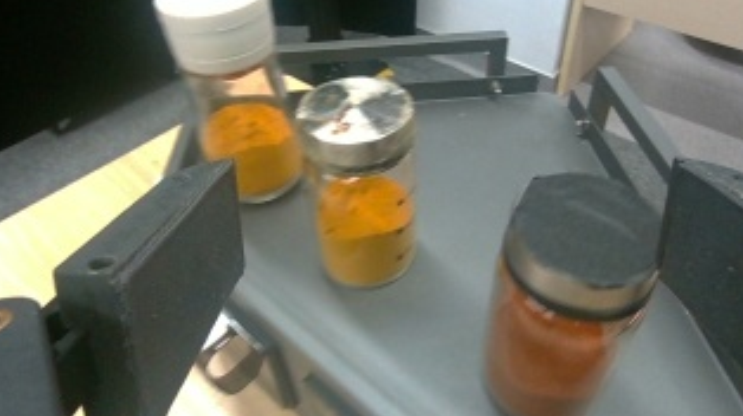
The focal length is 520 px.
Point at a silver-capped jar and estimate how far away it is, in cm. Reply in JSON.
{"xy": [356, 112], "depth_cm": 24.8}
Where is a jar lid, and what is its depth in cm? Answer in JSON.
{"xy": [583, 232], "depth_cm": 19.9}
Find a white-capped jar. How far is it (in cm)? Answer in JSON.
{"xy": [214, 5], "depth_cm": 24.8}
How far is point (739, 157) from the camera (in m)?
1.542
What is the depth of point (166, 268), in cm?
7.2
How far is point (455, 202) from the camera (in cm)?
35.5
